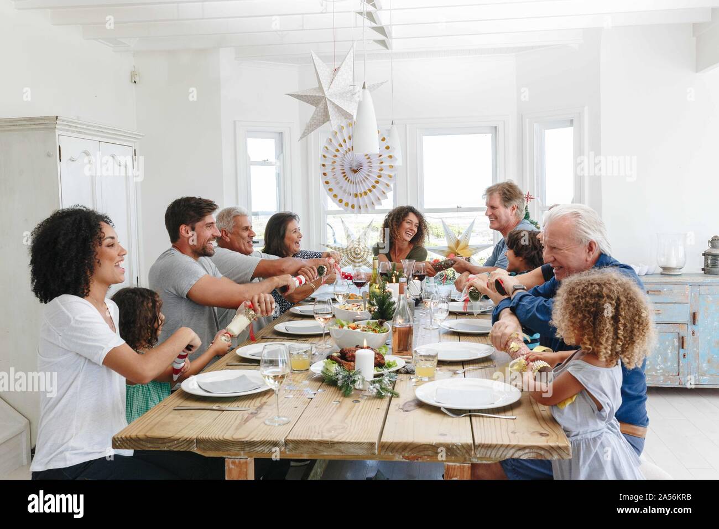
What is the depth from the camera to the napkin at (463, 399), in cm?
178.3
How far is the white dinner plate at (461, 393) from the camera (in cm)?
187.2
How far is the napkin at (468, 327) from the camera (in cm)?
281.4
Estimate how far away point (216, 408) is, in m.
1.77
